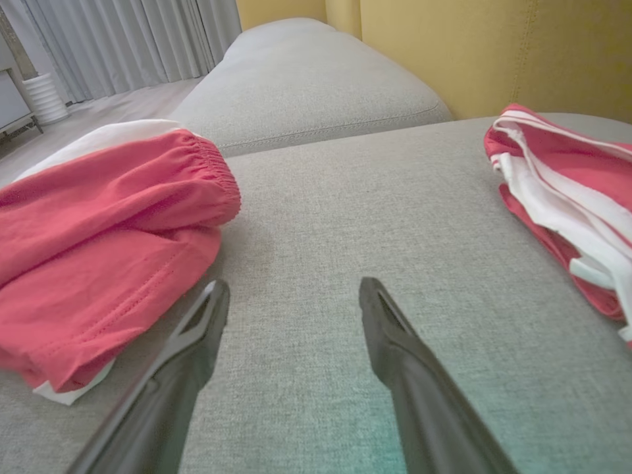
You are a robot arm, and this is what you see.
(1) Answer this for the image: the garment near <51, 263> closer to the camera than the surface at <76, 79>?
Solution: yes
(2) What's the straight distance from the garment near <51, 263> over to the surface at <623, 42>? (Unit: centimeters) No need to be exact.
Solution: 65 cm
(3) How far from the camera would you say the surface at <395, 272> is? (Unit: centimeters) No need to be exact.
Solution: 18 cm
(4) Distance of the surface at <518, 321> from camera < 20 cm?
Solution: yes
